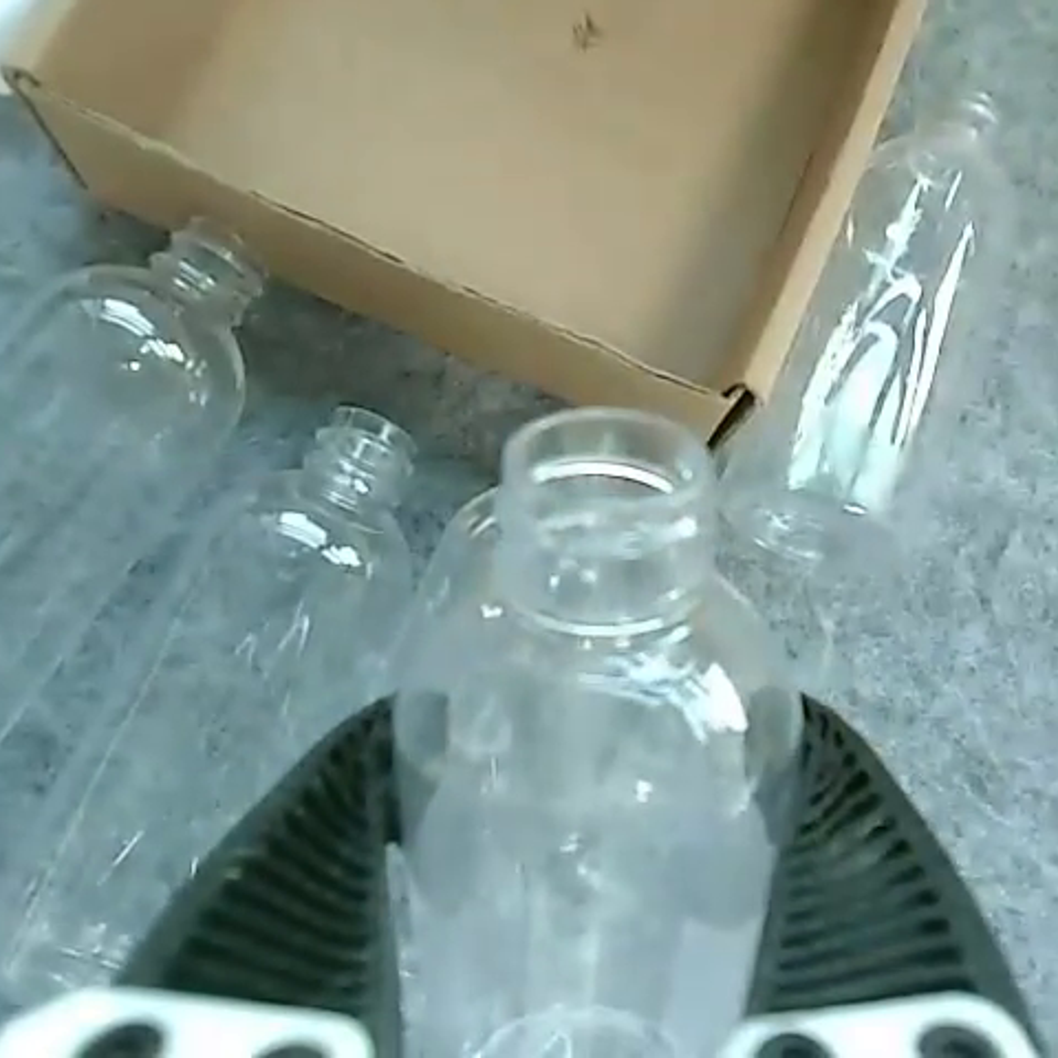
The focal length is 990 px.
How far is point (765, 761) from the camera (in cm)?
11.9
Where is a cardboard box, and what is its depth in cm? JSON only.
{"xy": [583, 192], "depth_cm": 23.7}
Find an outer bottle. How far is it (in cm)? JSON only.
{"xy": [274, 655], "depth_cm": 20.3}
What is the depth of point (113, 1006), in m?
0.07
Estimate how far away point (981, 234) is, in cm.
25.3
